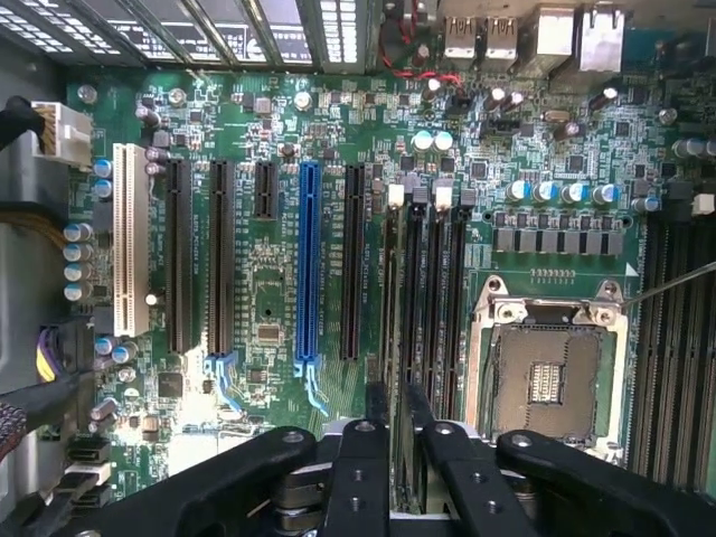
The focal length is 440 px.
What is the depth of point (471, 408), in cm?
21.2
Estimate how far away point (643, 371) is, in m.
0.209
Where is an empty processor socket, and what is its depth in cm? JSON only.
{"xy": [548, 376], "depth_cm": 21.1}
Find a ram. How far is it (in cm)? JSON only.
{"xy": [396, 347], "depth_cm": 20.9}
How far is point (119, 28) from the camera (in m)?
0.167
